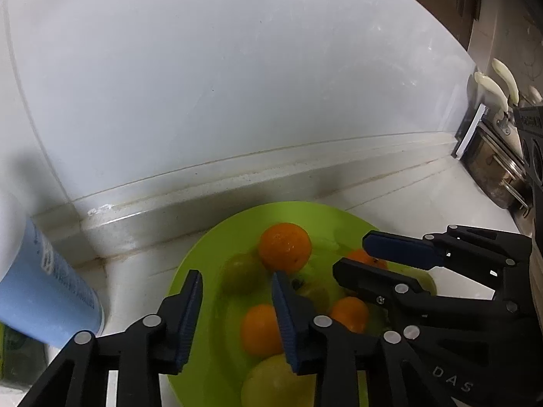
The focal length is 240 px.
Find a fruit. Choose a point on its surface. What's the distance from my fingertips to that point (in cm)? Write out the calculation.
Where the fingertips would meet: pixel (236, 278), depth ≈ 13.1 cm
Fruit: pixel (285, 246), depth ≈ 16.3 cm
Ahead = object depth - fingertip depth = 16.3 - 13.1 = 3.2 cm
Right of the fingertips ≈ 3.5 cm
Down from the fingertips ≈ -1.4 cm
Distance = √(ahead² + right² + down²) = √(3.2² + 3.5² + (-1.4)²) = 4.9 cm
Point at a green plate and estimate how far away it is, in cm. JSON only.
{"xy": [208, 385], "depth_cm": 12.0}
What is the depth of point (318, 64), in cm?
14.7
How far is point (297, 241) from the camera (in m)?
0.166
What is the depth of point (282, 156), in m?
0.207
